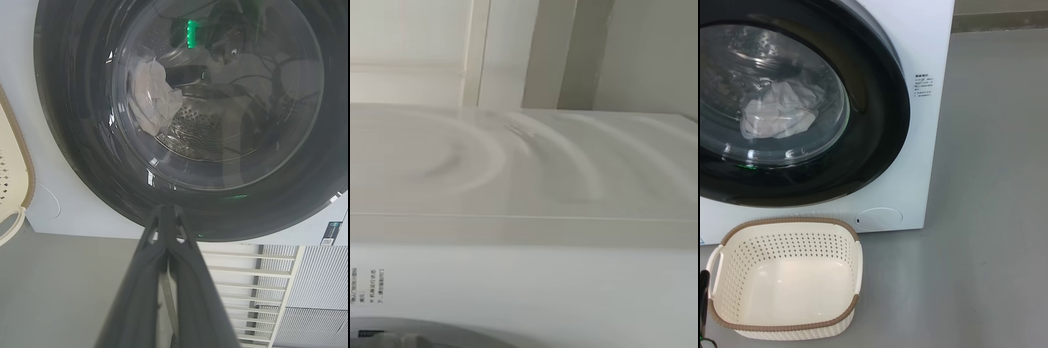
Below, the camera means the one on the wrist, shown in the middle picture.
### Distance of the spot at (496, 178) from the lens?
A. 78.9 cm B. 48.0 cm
B. 48.0 cm

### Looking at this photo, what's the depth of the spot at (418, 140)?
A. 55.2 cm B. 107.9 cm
A. 55.2 cm

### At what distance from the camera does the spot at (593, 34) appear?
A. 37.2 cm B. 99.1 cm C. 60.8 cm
B. 99.1 cm

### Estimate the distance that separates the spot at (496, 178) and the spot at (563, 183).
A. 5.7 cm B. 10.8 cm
A. 5.7 cm

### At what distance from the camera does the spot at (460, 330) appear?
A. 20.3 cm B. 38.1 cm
B. 38.1 cm

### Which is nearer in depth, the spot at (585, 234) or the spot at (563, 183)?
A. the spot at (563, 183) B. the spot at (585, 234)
B. the spot at (585, 234)

